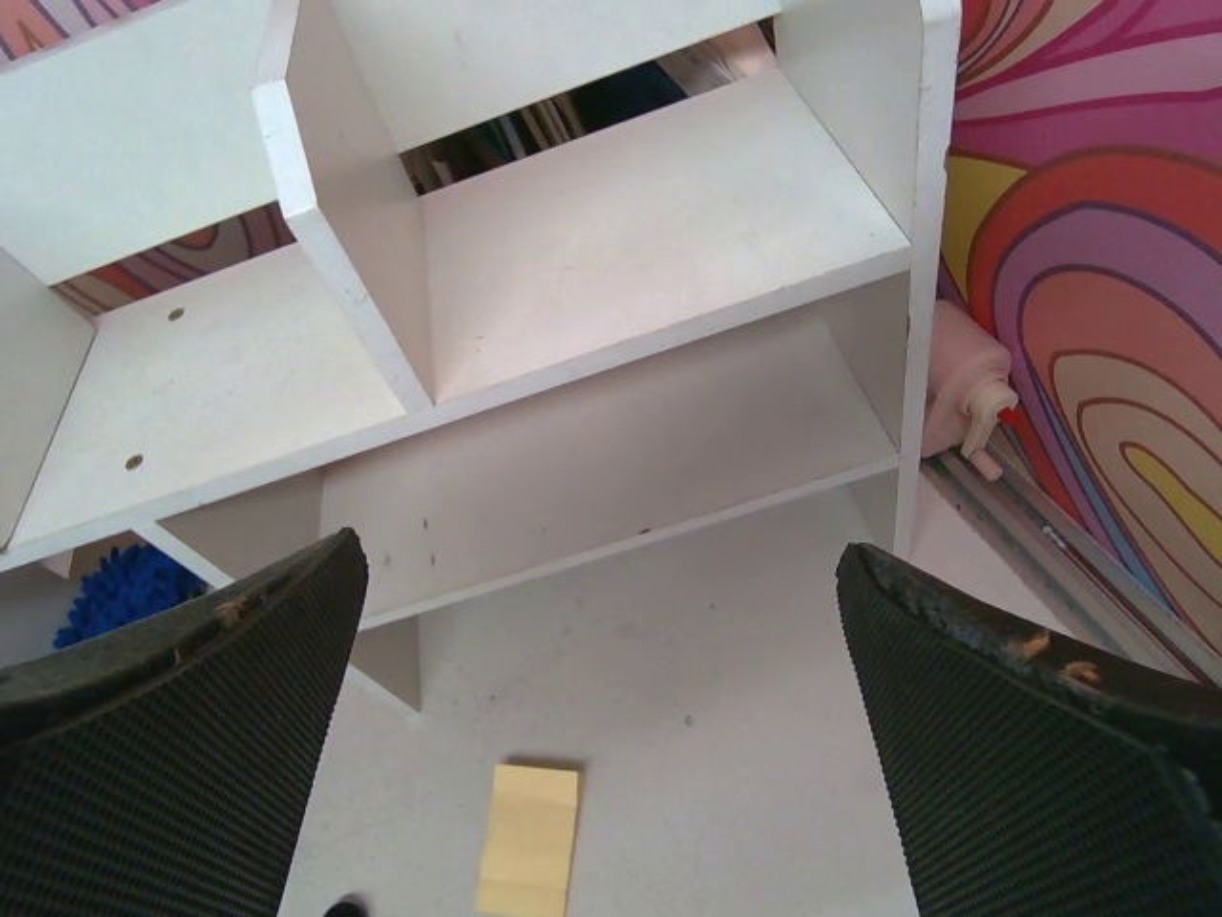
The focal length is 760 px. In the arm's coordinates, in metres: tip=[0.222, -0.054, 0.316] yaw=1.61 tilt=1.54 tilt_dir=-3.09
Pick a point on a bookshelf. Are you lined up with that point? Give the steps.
Bookshelf: pixel (638, 335)
Going straight down, the gripper lands at: (769, 859)
Gap right in the image ≈ -0.006 m
Gap up in the image ≈ 0.129 m
Image right, in the arm's axes = (cos(yaw), sin(yaw)) = (cos(1.61), sin(1.61)) = (-0.039, 0.999)
Image up, in the arm's axes = (-sin(yaw), cos(yaw)) = (-0.999, -0.039)
Move = gap right * image right + gap up * image up = -0.006 * (-0.039, 0.999) + 0.129 * (-0.999, -0.039) = (-0.129, -0.011) m
Target = tip + move = (0.222, -0.054) + (-0.129, -0.011) = (0.093, -0.065) m
Length of the move = sqrt((-0.129)^2 + (-0.011)^2) = 0.129 m
Lined up (within 0.02 m)? 0.129 >= 0.02, so no
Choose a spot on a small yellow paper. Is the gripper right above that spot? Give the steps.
Small yellow paper: pixel (531, 820)
Going straight down, the gripper lands at: (769, 859)
Gap right in the image ≈ -0.128 m
Gap up in the image ≈ 0.023 m
Image right, in the arm's axes = (cos(yaw), sin(yaw)) = (cos(1.61), sin(1.61)) = (-0.039, 0.999)
Image up, in the arm's axes = (-sin(yaw), cos(yaw)) = (-0.999, -0.039)
Move = gap right * image right + gap up * image up = -0.128 * (-0.039, 0.999) + 0.023 * (-0.999, -0.039) = (-0.018, -0.129) m
Target = tip + move = (0.222, -0.054) + (-0.018, -0.129) = (0.204, -0.183) m
Length of the move = sqrt((-0.018)^2 + (-0.129)^2) = 0.130 m
Lined up (within 0.02 m)? 0.130 >= 0.02, so no
